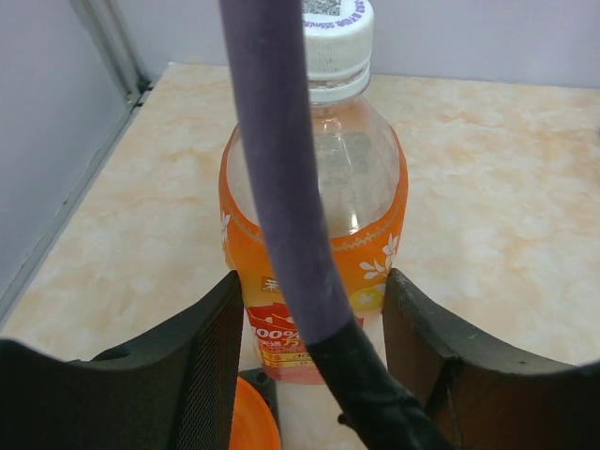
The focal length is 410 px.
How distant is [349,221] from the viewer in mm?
127

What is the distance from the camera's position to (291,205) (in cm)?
8.3

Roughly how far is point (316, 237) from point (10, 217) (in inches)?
15.11

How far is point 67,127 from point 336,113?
1.298ft

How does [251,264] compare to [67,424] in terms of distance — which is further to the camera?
[251,264]

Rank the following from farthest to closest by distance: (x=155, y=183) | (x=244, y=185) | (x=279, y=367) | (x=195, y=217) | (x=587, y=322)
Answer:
(x=155, y=183)
(x=195, y=217)
(x=587, y=322)
(x=279, y=367)
(x=244, y=185)

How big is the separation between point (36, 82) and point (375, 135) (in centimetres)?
37.7

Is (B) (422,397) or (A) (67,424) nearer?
(A) (67,424)

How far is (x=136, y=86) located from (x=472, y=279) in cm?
43.3

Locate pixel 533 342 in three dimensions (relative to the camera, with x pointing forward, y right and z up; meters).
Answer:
(0.262, 0.156, -0.078)

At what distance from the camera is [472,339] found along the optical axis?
0.084 m

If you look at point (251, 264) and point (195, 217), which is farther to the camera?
point (195, 217)

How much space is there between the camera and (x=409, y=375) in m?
0.099

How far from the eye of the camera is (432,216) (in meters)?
0.329

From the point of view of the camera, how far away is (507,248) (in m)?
0.305

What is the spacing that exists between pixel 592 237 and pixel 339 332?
310 millimetres

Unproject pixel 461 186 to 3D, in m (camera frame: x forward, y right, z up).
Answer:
(0.345, 0.140, 0.034)

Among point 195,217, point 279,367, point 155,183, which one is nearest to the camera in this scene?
point 279,367

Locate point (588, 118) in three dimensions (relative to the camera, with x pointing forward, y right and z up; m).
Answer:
(0.384, 0.284, 0.105)

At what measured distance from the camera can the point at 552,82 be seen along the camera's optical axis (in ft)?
1.369

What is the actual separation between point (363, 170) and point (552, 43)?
15.02 inches

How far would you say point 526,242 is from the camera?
0.308 m

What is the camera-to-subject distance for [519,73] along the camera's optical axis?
417mm
